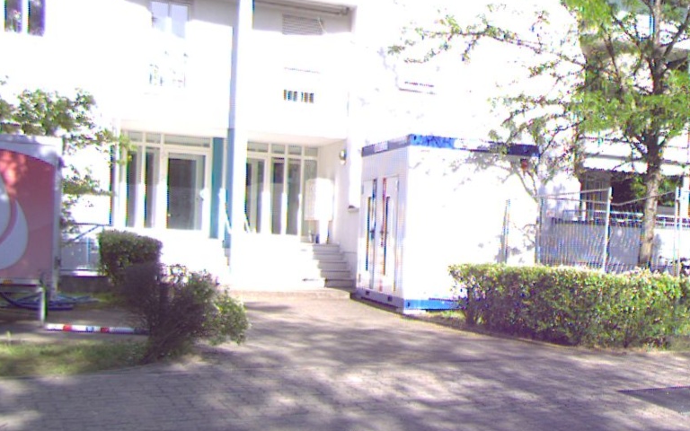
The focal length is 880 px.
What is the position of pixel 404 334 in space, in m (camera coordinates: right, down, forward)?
(0.74, 1.39, 10.66)

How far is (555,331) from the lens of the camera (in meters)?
10.6

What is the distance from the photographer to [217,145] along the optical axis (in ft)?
73.3

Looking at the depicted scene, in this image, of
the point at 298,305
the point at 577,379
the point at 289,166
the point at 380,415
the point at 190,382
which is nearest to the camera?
the point at 380,415

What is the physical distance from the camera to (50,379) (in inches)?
287

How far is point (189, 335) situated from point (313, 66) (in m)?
12.8

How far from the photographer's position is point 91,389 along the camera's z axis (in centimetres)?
697

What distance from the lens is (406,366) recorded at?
8318 millimetres

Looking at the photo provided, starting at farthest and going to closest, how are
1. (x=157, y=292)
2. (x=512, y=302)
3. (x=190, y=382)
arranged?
(x=512, y=302) > (x=157, y=292) > (x=190, y=382)

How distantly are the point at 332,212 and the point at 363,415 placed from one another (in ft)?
48.5

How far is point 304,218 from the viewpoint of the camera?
23.3 meters

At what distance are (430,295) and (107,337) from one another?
22.3ft

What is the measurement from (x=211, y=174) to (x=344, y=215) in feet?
12.6

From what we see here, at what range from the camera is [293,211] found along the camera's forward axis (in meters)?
22.8

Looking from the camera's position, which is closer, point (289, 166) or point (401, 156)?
point (401, 156)

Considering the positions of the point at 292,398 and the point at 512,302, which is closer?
the point at 292,398

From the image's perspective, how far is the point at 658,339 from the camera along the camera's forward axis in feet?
34.9

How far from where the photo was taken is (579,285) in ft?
32.6

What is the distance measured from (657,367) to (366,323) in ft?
14.2

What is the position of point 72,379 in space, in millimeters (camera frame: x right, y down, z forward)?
(-2122, 1259, 7415)

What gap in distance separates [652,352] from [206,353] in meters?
4.90

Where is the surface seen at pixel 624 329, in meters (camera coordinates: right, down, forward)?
(3.37, 1.31, 10.27)

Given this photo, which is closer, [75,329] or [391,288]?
[75,329]
